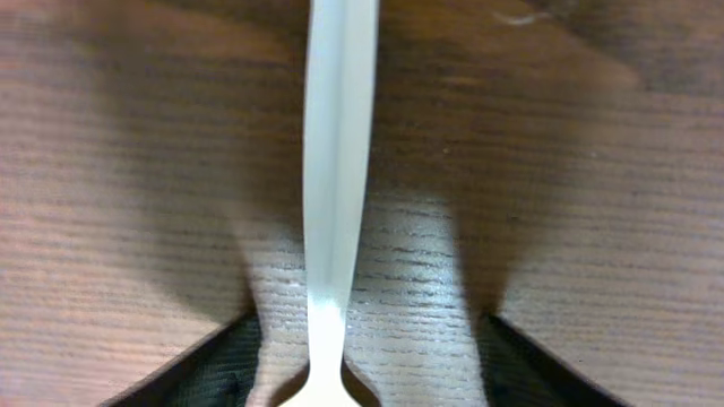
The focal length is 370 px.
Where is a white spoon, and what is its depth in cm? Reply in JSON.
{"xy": [343, 26], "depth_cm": 6.1}
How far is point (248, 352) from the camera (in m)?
0.088
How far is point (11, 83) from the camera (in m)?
0.067
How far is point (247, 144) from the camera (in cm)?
7.2
